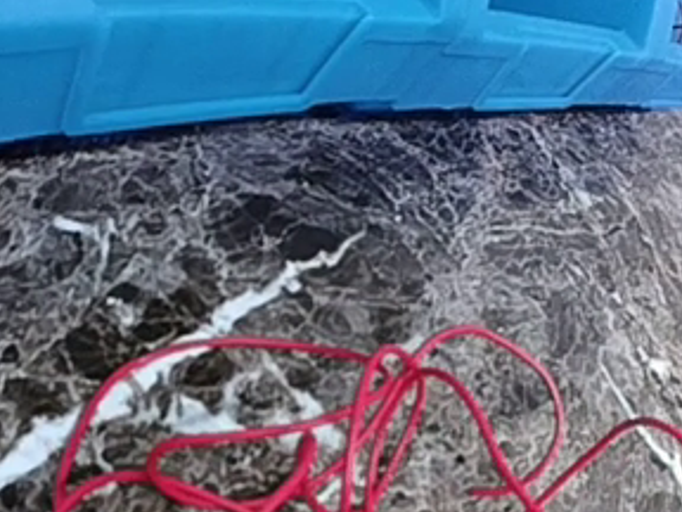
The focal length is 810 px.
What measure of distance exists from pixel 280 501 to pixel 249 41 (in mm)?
100

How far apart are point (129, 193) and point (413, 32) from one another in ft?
0.275

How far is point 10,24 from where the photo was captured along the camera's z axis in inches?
5.06

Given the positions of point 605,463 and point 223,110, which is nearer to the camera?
point 223,110

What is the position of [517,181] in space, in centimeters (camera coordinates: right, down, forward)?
(6.8, -2.9, 30.9)

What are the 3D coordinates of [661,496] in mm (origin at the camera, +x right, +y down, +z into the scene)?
(107, 75, 244)

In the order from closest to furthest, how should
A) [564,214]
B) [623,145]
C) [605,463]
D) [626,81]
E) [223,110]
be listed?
[223,110]
[605,463]
[564,214]
[626,81]
[623,145]

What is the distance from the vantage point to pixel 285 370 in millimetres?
190

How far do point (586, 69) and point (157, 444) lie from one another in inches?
8.89

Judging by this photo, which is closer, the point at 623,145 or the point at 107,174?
the point at 107,174

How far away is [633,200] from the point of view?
0.364 metres

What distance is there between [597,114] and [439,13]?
0.221 metres

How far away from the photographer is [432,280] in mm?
242

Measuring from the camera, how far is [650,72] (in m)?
0.343

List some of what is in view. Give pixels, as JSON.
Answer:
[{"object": "loose red cable", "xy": [363, 480]}]

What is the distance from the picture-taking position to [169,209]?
20.1cm

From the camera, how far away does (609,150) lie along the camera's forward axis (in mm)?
383

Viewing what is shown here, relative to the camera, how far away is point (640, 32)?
0.321m
